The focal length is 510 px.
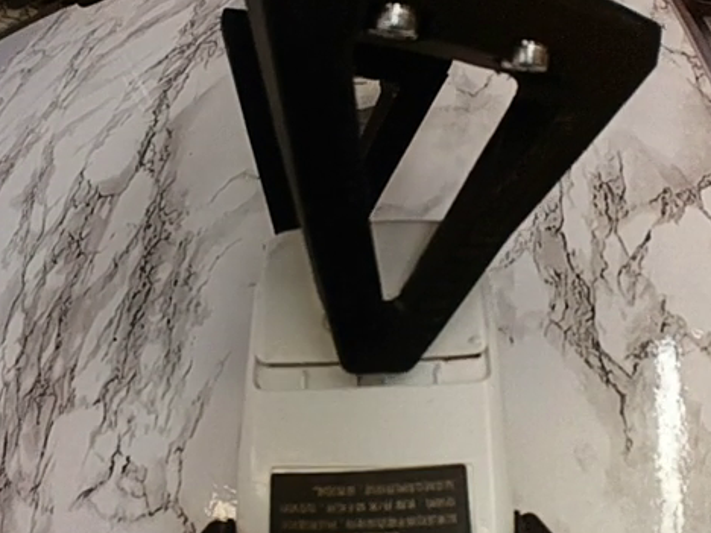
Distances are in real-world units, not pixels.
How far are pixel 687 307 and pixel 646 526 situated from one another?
0.075 m

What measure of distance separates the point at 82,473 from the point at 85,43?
0.449 meters

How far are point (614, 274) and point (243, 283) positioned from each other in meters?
0.141

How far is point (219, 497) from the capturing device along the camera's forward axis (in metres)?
0.153

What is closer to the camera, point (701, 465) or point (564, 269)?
point (701, 465)

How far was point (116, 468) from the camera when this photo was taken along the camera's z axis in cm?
16.7

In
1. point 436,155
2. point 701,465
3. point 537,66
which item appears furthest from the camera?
point 436,155

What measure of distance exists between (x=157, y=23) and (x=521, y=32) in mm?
445

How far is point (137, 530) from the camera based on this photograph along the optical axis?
0.151 meters

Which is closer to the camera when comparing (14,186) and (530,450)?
(530,450)

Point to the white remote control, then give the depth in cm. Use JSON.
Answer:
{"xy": [328, 435], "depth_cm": 9.5}

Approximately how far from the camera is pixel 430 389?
98mm

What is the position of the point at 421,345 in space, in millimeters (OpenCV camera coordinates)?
(13, 15, 97)

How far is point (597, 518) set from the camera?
0.121 meters

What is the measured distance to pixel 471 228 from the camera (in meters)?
0.087

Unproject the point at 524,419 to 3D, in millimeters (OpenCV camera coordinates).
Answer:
(51, 46, 145)

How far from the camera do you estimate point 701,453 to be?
0.401 ft

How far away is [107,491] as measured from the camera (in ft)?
0.532
